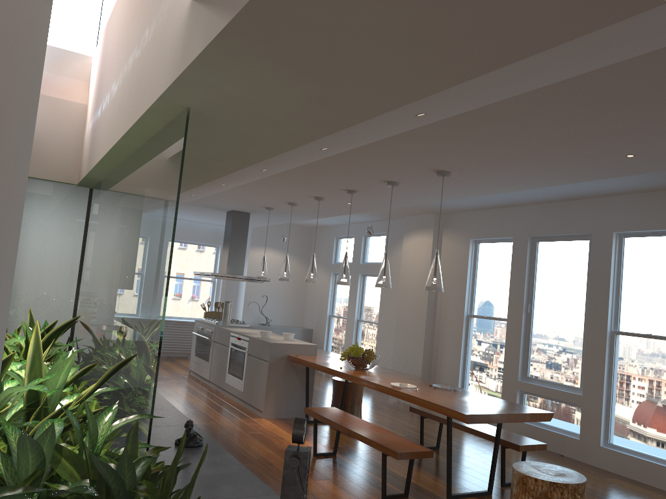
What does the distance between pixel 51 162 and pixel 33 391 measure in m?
3.62

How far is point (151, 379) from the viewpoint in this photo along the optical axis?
9.03 feet

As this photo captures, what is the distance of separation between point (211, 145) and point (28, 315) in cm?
297

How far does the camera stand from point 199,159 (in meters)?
3.99

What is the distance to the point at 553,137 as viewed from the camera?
11.7 feet

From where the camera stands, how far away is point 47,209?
571cm

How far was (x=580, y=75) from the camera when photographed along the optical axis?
261 cm

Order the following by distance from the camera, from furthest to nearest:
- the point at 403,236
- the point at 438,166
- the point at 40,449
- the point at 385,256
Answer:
the point at 403,236, the point at 385,256, the point at 438,166, the point at 40,449

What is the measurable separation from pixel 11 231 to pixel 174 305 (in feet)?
30.4

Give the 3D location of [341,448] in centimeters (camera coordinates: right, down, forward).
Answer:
(8, 187, 542)

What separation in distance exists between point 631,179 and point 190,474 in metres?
4.36

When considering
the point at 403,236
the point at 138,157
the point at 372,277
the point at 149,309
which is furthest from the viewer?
the point at 372,277

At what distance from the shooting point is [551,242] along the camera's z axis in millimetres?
6566

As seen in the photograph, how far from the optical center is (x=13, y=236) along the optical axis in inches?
71.9

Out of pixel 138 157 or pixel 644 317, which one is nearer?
pixel 138 157

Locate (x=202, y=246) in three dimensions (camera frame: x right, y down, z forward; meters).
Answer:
(-2.52, -0.06, 11.15)

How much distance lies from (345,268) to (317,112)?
3353mm

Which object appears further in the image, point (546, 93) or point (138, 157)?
point (138, 157)

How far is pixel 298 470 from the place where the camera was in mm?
2229

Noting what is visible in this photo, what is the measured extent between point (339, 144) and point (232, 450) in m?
2.88

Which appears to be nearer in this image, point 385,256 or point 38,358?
point 38,358

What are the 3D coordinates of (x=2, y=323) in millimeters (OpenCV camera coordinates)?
(-1039, 234, 1812)

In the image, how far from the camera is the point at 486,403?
177 inches
